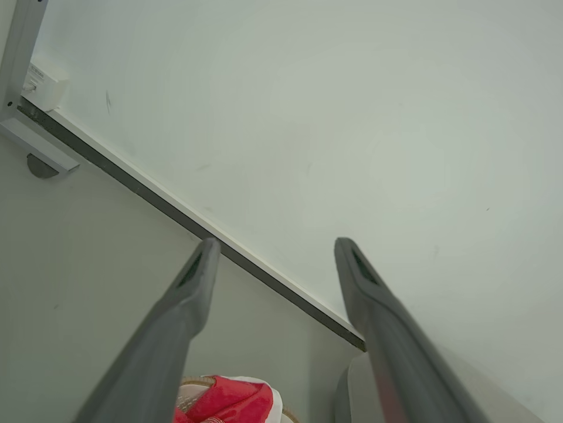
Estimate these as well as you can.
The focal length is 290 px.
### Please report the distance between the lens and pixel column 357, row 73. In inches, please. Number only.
23.8

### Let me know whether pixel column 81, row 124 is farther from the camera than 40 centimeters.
Yes.

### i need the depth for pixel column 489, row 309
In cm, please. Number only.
87.0

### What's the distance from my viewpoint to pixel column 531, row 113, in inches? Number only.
23.9

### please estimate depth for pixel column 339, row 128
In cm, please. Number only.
66.0

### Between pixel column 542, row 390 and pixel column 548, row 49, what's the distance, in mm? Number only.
1206

